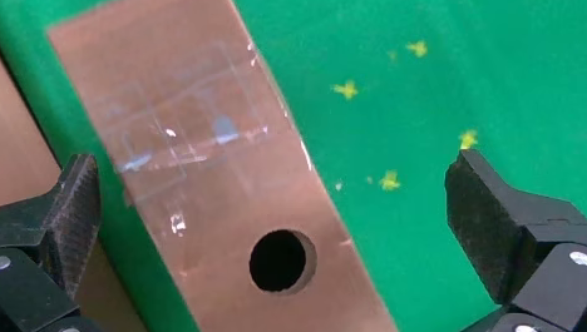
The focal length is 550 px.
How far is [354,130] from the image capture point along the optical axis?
0.392 m

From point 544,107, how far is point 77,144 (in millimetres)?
341

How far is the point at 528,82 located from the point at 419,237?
0.468 feet

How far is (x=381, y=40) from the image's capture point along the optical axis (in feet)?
1.292

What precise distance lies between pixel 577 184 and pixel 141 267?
12.91 inches

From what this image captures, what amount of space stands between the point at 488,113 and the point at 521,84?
0.113 ft

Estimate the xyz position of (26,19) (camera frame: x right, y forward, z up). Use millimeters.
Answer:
(-178, 343, 98)

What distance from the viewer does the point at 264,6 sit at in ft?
1.227

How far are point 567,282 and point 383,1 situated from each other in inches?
12.58

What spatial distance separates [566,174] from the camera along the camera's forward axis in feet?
1.412

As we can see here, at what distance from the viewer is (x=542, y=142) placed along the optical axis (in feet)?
1.396

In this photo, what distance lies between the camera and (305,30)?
0.381 meters

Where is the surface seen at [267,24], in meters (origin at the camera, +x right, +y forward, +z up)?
(-0.019, 0.375, 0.098)

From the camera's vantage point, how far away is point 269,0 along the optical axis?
37.4 cm

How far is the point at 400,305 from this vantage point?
1.330ft

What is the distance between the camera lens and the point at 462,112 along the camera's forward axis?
0.410 meters

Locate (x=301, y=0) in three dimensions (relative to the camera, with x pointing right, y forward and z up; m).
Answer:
(0.005, 0.380, 0.116)
